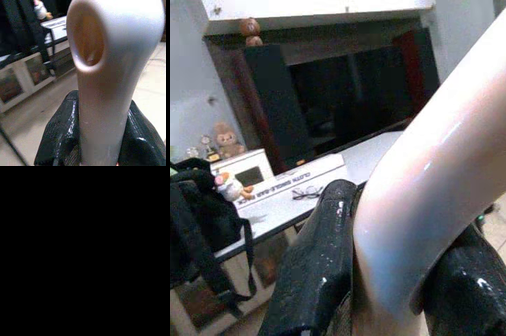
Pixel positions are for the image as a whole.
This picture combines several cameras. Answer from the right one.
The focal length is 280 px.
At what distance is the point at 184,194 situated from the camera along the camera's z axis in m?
0.691

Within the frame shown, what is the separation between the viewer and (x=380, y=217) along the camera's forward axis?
0.202ft

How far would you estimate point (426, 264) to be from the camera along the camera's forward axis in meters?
0.061

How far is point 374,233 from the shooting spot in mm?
63

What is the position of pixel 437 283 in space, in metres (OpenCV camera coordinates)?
(0.022, 0.025, 0.061)

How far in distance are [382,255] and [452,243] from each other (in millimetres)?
16

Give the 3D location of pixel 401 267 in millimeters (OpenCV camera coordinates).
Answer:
(14, 22, 62)

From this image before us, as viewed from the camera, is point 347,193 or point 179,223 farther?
point 179,223

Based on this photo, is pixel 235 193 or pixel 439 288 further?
pixel 235 193

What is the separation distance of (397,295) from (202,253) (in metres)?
0.715

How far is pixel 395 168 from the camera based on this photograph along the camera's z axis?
0.200 ft

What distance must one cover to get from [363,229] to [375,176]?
1.3 centimetres

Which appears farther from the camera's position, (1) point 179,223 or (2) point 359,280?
(1) point 179,223

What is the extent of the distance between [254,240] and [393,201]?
82.1 cm

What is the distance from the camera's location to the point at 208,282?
0.681m

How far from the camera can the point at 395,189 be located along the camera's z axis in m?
0.059

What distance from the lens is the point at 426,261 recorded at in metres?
0.061
